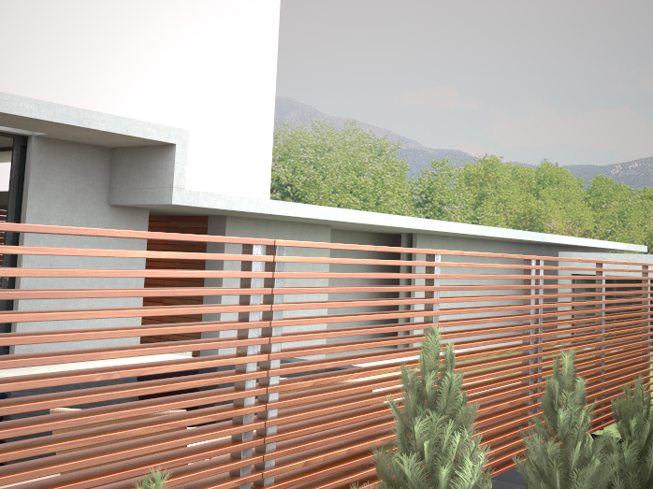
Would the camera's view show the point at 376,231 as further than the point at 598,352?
Yes

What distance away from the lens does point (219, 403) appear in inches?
373

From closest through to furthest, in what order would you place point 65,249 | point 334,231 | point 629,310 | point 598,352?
point 65,249 < point 598,352 < point 334,231 < point 629,310

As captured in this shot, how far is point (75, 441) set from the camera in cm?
348

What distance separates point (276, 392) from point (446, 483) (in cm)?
99

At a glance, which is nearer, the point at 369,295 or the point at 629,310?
the point at 369,295

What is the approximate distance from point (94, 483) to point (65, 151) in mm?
10052

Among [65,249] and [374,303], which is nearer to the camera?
[65,249]

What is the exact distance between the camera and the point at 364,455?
5220mm

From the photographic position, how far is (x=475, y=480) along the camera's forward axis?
4.14 metres

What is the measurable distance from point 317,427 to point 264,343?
698 mm

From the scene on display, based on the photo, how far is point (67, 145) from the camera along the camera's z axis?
12873mm

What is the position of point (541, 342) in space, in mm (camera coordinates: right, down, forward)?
(1928, 879, 7446)

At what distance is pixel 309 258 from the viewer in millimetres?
4666

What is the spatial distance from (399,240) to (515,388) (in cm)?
1650

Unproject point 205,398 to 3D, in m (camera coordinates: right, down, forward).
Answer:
(-0.57, 0.73, 4.06)

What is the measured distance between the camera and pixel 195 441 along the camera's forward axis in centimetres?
402

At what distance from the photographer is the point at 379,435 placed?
5.41 metres

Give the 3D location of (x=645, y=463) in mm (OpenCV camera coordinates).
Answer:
(2726, 1861, 7125)

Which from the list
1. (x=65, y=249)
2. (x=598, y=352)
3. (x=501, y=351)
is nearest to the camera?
(x=65, y=249)

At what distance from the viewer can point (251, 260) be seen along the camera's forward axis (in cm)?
429

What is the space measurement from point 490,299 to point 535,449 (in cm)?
130

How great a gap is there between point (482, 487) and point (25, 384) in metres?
2.23
